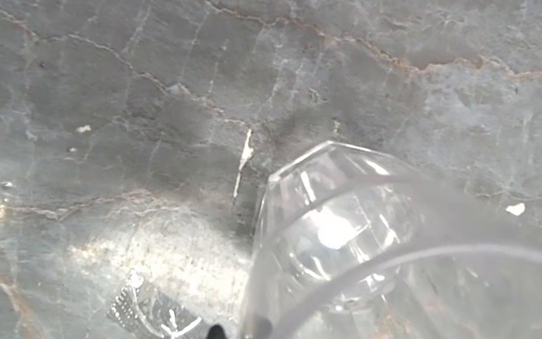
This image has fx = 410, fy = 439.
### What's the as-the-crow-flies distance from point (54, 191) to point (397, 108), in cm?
13.9 cm

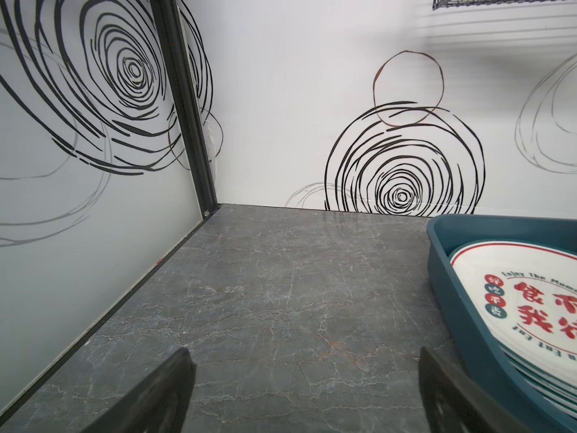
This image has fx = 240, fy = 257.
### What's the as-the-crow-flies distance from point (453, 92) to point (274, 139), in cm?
34.7 cm

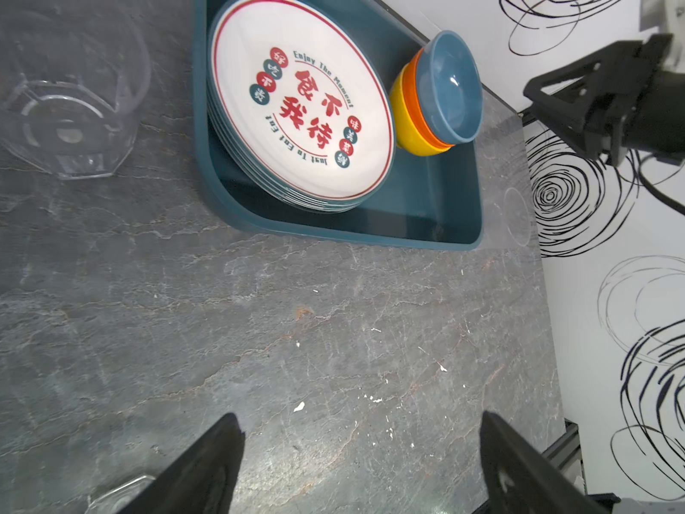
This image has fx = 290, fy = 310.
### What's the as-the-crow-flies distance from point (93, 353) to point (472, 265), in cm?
48.5 cm

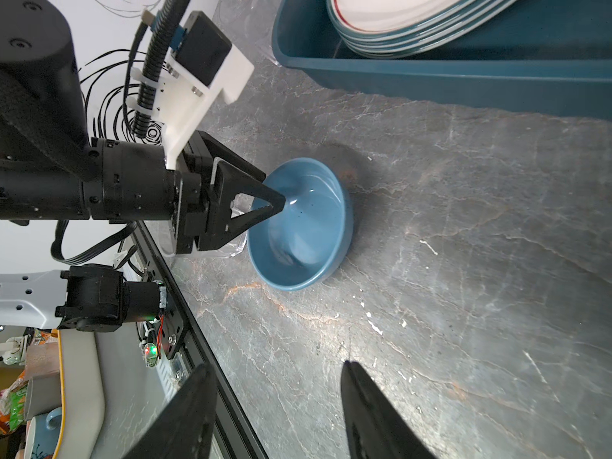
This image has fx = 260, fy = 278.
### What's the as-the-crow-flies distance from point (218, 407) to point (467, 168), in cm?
35.0 cm

